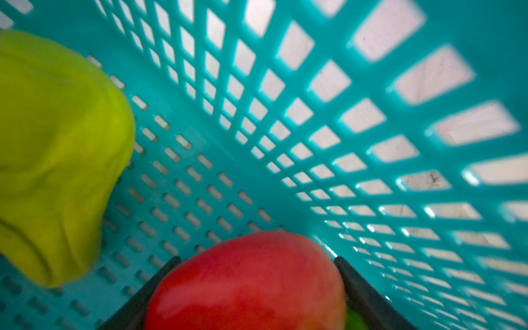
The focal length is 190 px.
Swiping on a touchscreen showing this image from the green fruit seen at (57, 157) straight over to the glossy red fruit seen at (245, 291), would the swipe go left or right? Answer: right
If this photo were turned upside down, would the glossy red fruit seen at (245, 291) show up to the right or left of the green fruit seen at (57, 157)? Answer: left
